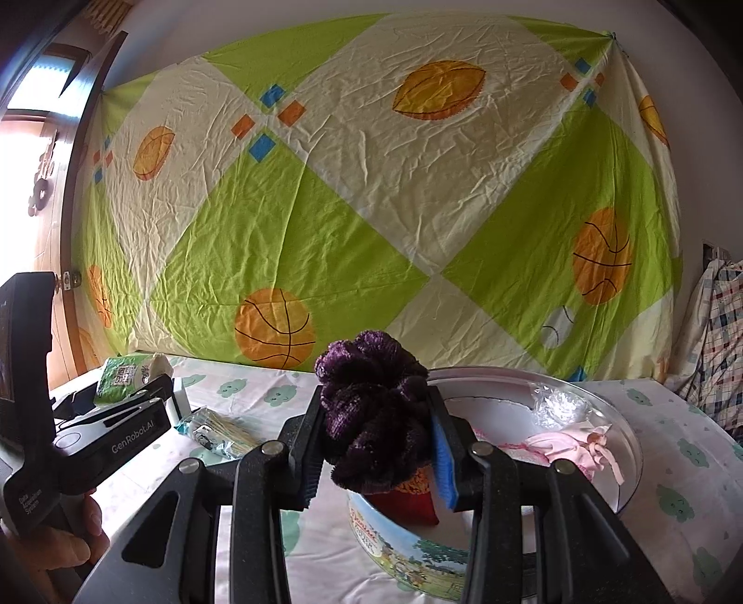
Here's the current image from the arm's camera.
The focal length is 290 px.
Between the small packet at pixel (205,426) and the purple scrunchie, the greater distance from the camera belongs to the small packet.
